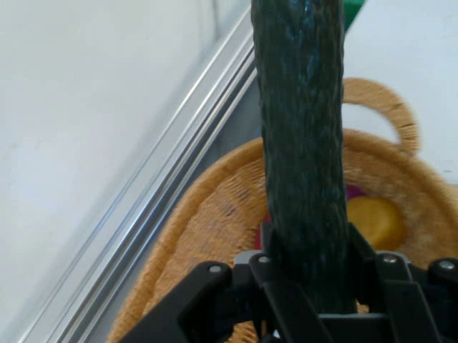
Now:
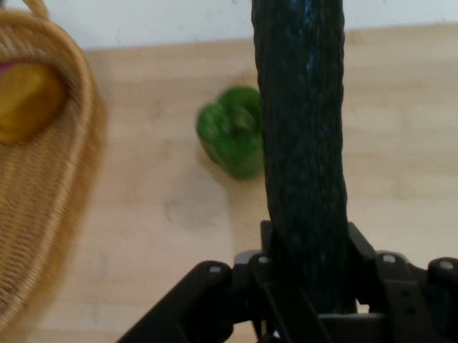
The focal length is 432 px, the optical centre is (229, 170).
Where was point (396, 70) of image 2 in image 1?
out of view
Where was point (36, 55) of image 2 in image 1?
[371, 179]
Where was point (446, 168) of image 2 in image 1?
out of view
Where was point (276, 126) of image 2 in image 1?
moved
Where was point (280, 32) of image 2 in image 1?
moved
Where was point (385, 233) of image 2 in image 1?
out of view
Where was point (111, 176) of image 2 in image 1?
out of view
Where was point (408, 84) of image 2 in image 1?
out of view
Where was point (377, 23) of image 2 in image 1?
out of view
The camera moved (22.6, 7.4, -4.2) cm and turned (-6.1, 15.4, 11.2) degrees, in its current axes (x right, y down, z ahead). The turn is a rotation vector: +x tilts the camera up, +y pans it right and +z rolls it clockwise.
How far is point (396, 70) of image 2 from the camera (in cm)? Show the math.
In image 1: out of view, so can't triangulate
Depth ≈ 43.2 cm
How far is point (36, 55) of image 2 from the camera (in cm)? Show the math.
In image 1: (371, 179)
Lens distortion: small
Corrected for the turn = (371, 179) rotated by (6.1, -15.4, -11.2) degrees = (246, 118)
Parallax in x = 246 - 36 = 210 px
Pixels from centre = 246 - 229 = 17 px
Depth = (focal length · move right - pixels from centre · move ahead) / parallax = (432 · 22.6 - 17 · (-4.2)) / 210 = (9763.2 - (-71.4)) / 210 = 9834.6 / 210 = 46.8 cm
